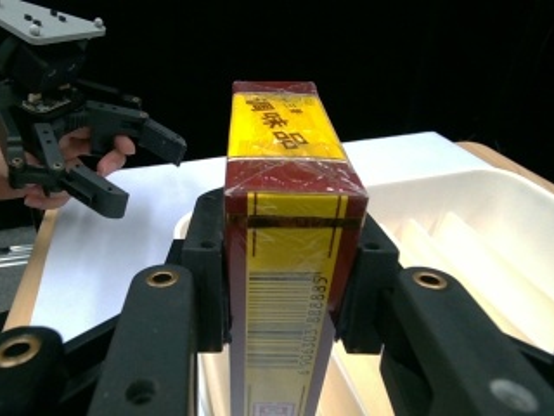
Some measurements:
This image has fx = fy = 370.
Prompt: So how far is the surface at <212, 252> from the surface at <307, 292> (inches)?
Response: 0.9in

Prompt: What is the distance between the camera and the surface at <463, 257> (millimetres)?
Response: 263mm

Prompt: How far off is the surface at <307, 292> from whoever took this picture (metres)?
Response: 0.083m

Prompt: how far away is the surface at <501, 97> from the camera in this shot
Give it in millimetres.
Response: 1270mm

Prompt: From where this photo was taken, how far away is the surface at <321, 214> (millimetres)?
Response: 73mm

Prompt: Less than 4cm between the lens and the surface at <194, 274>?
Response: nope

